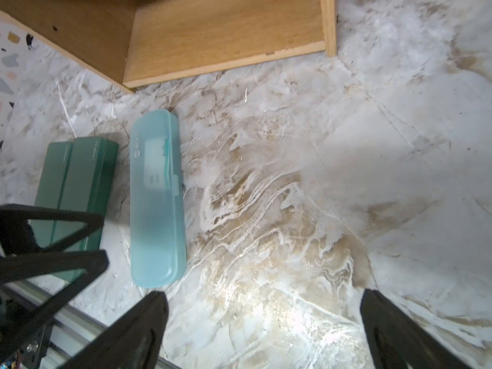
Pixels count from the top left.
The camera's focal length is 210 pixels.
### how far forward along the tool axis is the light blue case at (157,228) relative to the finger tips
14.4 centimeters in the pointing direction.

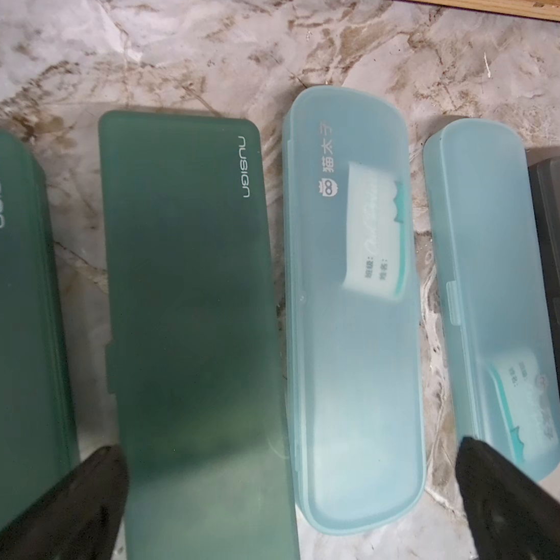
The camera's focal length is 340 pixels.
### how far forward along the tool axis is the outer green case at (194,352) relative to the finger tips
4.9 centimeters in the pointing direction.

